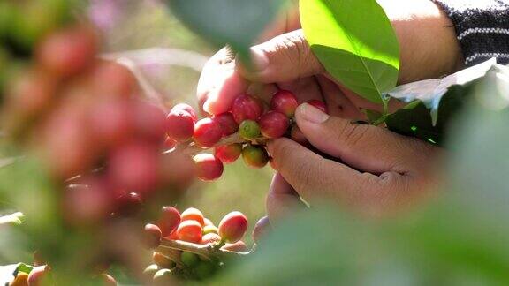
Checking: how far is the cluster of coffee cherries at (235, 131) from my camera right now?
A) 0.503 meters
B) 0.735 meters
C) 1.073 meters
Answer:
A) 0.503 meters
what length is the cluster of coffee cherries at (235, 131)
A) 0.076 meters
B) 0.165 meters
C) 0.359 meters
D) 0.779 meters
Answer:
A) 0.076 meters
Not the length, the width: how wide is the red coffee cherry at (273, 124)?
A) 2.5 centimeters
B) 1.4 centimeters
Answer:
B) 1.4 centimeters
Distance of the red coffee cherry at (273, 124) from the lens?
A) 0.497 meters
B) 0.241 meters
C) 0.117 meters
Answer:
A) 0.497 meters
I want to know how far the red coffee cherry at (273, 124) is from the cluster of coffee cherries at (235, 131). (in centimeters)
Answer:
2.0 centimeters.
